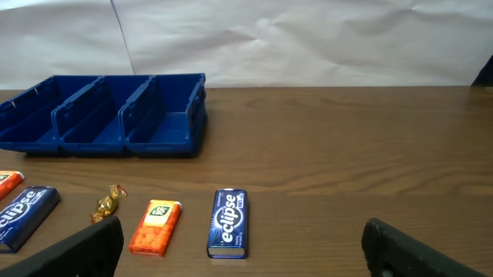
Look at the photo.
Tell me the distance from the viewpoint to the blue pack located at (226,243).
(A) 102.6 cm
(B) 24.9 cm
(C) 50.5 cm
(B) 24.9 cm
Tell me the sideways distance I'd have to cover to line up with the orange pack located at (151,238).
(A) left: 10.1 cm
(B) right: 10.1 cm
(A) left: 10.1 cm
For the fingers to point straight at the blue pack located at (226,243), how much horizontal and vertical travel is needed?
(A) left: 2.0 cm, then up: 13.4 cm
(B) left: 2.0 cm, then down: 13.4 cm
(C) right: 2.0 cm, then up: 13.4 cm
(D) right: 2.0 cm, then down: 13.4 cm
(B) left: 2.0 cm, then down: 13.4 cm
Before grasping the gold candy, does the gripper need to go left?
(A) Yes
(B) No
(A) Yes
how far forward must the claw go to be level with the gold candy
(A) 15.7 cm
(B) 7.8 cm
(A) 15.7 cm
What is the projected distance from the fingertips to the orange pack located at (151,238) along the approach direction?
(A) 5.1 cm
(B) 10.9 cm
(B) 10.9 cm
